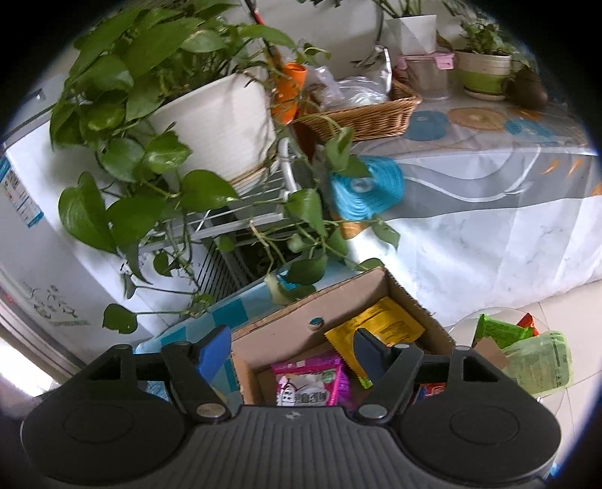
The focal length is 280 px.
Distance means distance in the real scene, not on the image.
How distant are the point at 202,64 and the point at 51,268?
0.383m

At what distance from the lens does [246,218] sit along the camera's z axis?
0.313 meters

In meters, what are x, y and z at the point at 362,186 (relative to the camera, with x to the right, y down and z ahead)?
(0.095, -0.096, 0.362)

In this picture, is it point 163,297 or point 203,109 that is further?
point 163,297

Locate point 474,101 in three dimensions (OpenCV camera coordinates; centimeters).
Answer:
(37.7, -32.4, 42.1)

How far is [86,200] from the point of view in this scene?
0.213 m

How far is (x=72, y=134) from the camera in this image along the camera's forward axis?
0.193m

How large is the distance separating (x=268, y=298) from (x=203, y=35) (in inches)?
14.51

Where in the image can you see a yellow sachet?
(380, 329)

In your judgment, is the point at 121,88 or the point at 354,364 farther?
the point at 354,364

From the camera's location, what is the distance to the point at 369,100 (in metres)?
0.357

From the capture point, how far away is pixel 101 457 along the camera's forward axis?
0.033 meters

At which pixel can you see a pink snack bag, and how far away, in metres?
(310, 382), 0.241 metres

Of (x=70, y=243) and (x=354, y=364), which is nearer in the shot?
(x=354, y=364)

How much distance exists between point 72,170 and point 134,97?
201mm

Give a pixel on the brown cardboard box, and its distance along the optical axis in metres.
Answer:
[339,301], 0.298 metres

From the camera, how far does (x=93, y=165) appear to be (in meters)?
0.344

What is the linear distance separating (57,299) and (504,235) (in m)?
0.832

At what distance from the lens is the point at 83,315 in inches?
16.74

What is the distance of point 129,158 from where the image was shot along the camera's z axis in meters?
0.234
